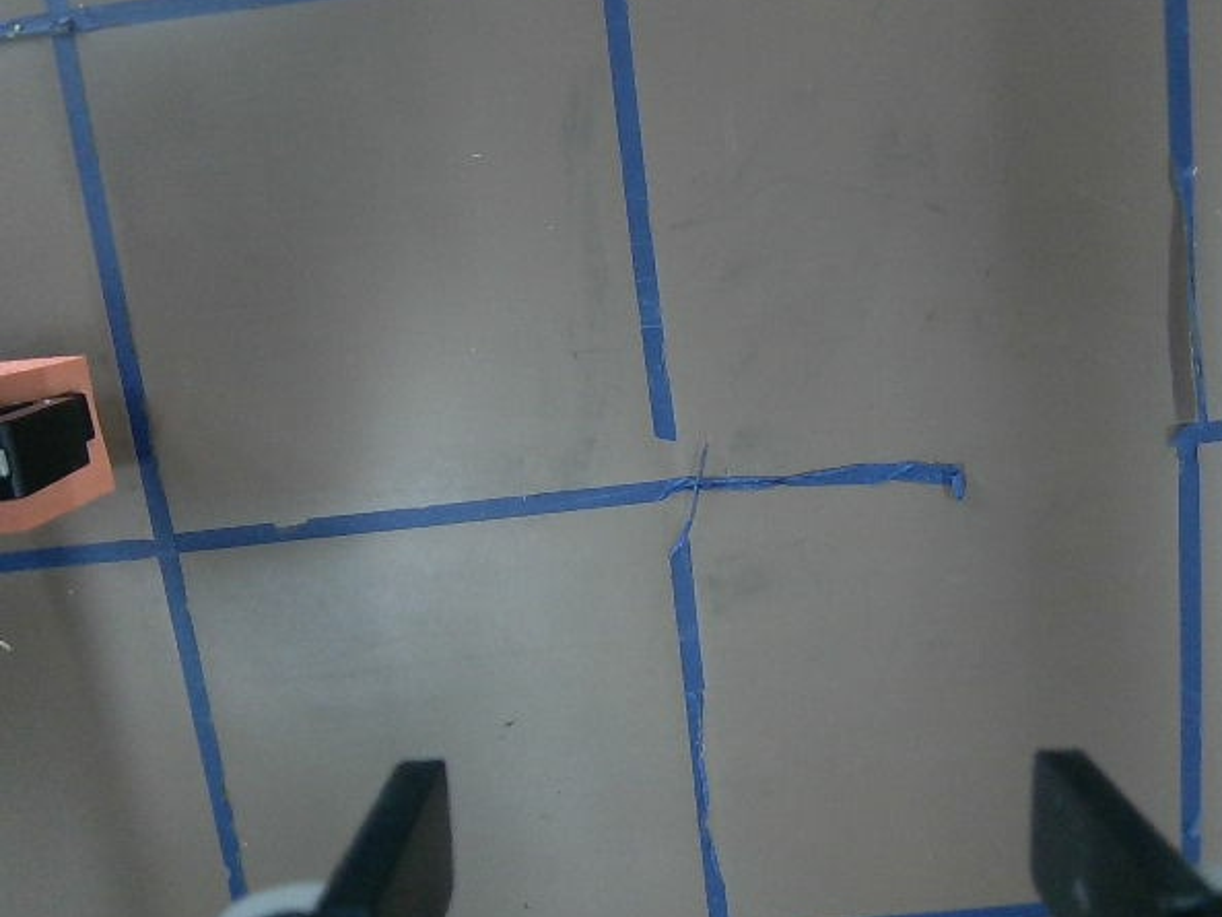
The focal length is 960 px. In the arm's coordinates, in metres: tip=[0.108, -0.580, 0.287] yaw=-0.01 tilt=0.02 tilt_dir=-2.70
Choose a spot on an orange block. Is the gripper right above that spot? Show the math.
Orange block: at (29, 378)
Where the gripper would land: (706, 487)
Error right in the image ≈ -0.282 m
Error up in the image ≈ 0.062 m
Image right, in the arm's axes = (cos(yaw), sin(yaw)) = (cos(-0.01), sin(-0.01)) = (1.000, -0.010)
Image up, in the arm's axes = (-sin(yaw), cos(yaw)) = (0.010, 1.000)
Move = error right * image right + error up * image up = -0.282 * (1.000, -0.010) + 0.062 * (0.010, 1.000) = (-0.281, 0.065) m
Goal = tip + move = (0.108, -0.580) + (-0.281, 0.065) = (-0.173, -0.515) m
Length of the move = sqrt((-0.281)^2 + 0.065^2) = 0.288 m
Lined up (within 0.02 m)? 0.288 >= 0.02, so no
